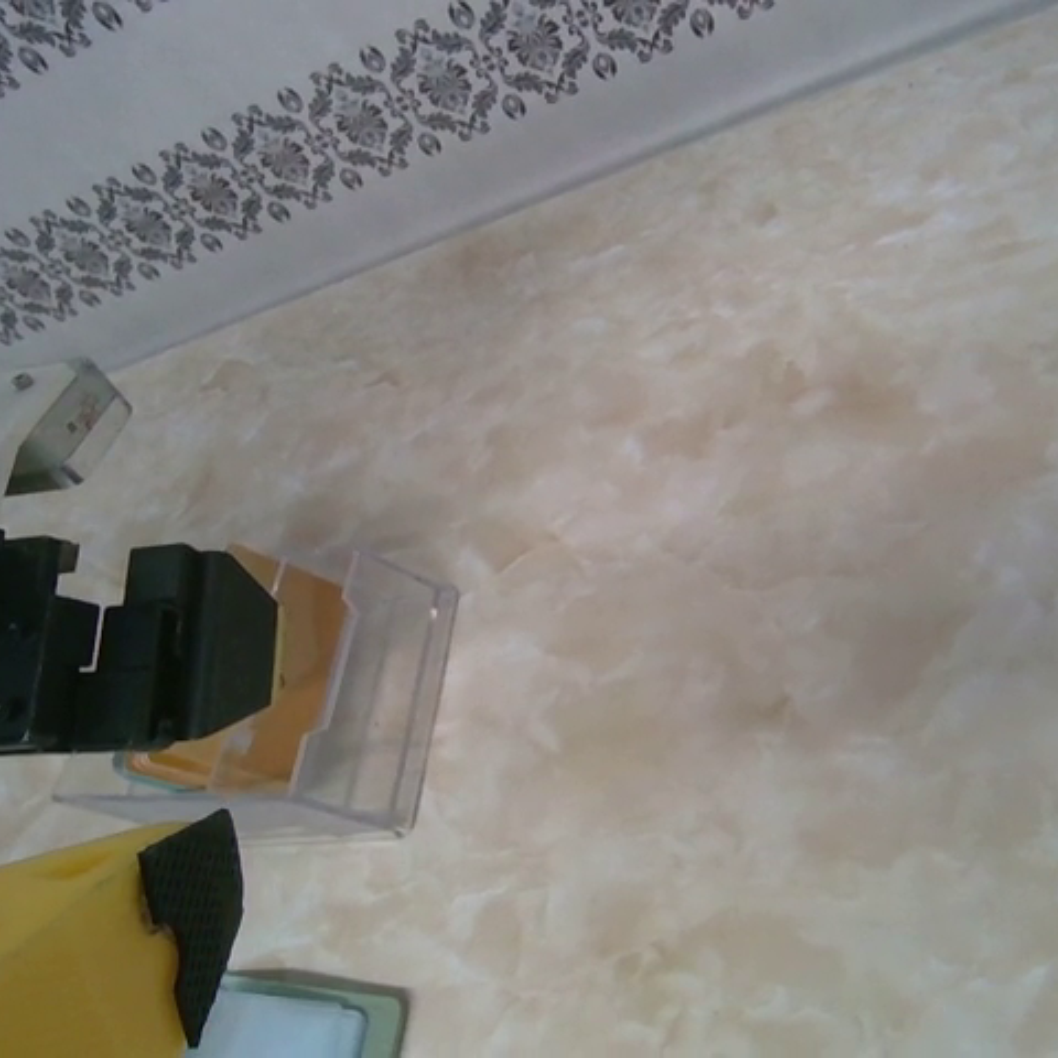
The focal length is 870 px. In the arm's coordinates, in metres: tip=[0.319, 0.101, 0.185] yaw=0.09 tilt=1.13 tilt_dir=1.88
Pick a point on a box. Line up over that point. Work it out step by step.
Box: at (369, 706)
Spot straight below the gripper: (927, 1039)
Gap right in the image: about -0.203 m
Gap up in the image: about 0.132 m
Image right, in the arm's axes = (cos(yaw), sin(yaw)) = (cos(0.09), sin(0.09)) = (0.996, 0.090)
Image up, in the arm's axes = (-sin(yaw), cos(yaw)) = (-0.090, 0.996)
Move = gap right * image right + gap up * image up = -0.203 * (0.996, 0.090) + 0.132 * (-0.090, 0.996) = (-0.214, 0.113) m
Goal = tip + move = (0.319, 0.101) + (-0.214, 0.113) = (0.105, 0.214) m
Distance to move = sqrt((-0.214)^2 + 0.113^2) = 0.242 m
Lined up before moving (within 0.02 m)? 0.242 >= 0.02, so no
